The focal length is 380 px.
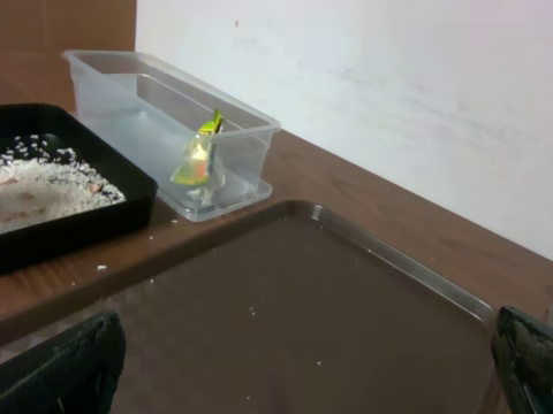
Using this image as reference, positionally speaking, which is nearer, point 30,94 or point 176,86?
point 176,86

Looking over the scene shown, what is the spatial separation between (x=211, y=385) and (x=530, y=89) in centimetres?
52.7

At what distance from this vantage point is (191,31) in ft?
2.777

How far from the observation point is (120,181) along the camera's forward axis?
0.443 m

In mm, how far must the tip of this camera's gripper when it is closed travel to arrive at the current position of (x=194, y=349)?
214

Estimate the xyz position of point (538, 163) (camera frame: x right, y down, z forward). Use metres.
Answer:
(0.366, -0.060, 0.495)

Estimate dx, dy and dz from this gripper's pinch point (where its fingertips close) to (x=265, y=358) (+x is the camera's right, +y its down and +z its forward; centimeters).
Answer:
(-1.4, 8.2, 19.5)

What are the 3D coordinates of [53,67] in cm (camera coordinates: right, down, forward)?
(-45.6, -28.8, 79.1)

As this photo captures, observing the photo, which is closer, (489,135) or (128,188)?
(128,188)

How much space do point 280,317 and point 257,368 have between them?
5.6 cm

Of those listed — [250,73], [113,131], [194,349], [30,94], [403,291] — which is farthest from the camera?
[250,73]

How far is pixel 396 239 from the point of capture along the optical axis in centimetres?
48.4

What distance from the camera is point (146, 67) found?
0.611m

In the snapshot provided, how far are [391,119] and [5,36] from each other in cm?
80.8

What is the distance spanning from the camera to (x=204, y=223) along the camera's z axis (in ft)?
1.404

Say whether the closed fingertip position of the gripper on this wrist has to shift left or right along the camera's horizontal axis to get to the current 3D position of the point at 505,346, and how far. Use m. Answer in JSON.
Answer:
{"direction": "right", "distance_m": 0.048}

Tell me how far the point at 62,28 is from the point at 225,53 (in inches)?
15.26

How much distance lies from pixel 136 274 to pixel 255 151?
0.640ft

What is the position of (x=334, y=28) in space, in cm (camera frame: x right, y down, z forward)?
(10.0, -30.7, 63.1)

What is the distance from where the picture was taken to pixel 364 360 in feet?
0.997

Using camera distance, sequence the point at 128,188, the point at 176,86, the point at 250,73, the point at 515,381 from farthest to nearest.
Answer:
the point at 250,73
the point at 176,86
the point at 128,188
the point at 515,381

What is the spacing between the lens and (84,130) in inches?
18.95

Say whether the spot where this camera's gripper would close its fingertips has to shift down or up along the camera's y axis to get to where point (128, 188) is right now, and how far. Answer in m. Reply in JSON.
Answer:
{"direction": "up", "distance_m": 0.056}

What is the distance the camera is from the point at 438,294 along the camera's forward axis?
396 millimetres

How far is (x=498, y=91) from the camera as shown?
504mm

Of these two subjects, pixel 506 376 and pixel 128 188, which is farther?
pixel 128 188

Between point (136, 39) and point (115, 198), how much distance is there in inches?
28.16
